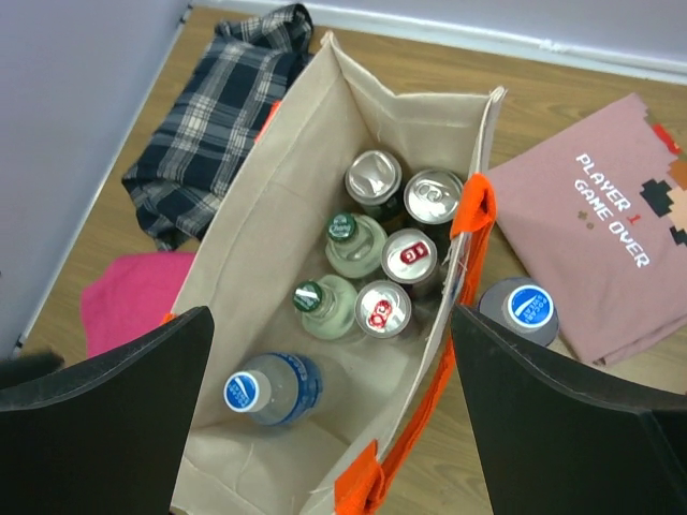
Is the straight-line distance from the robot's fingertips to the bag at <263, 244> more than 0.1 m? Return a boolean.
True
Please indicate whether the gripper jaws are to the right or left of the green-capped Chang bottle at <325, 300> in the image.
right
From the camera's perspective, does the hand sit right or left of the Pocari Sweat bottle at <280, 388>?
right
